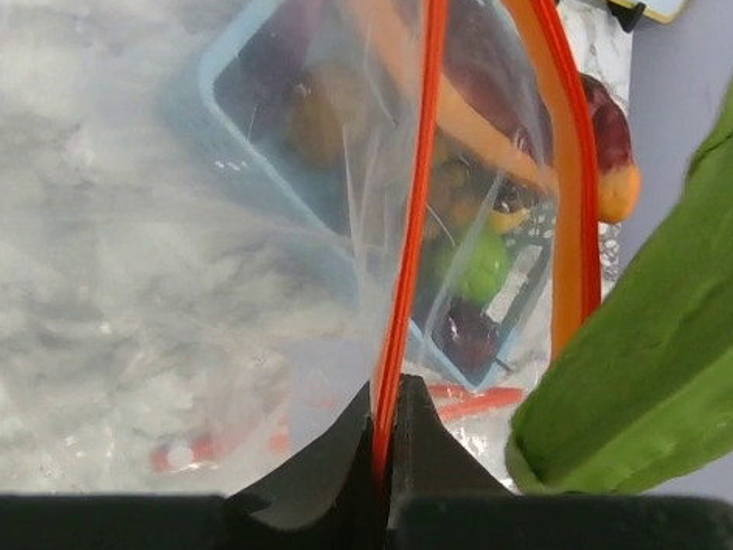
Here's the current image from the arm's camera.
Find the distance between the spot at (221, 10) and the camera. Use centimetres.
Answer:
That's 37.7 centimetres.
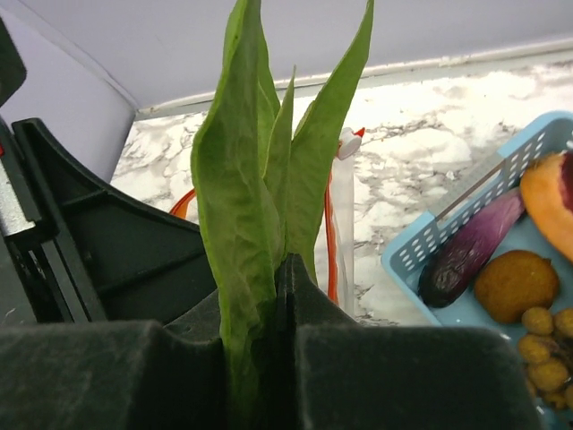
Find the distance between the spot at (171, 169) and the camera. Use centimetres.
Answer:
That's 61.0 centimetres.
